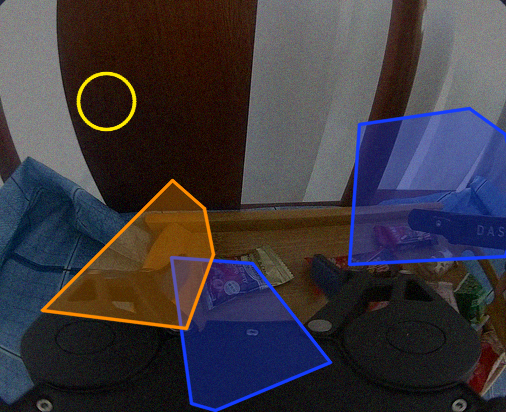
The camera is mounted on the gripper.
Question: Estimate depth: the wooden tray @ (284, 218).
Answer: 21.8 cm

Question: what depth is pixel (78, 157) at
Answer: 20.8 cm

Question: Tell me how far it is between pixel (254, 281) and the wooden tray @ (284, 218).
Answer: 7.0 cm

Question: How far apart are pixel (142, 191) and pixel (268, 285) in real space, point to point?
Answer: 12.9 cm

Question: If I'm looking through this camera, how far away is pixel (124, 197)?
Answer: 18.6 cm

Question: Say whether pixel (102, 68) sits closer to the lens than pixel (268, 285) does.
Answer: yes

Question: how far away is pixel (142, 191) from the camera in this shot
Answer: 18.5 cm

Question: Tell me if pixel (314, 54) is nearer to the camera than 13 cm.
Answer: no

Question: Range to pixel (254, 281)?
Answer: 17.2 cm

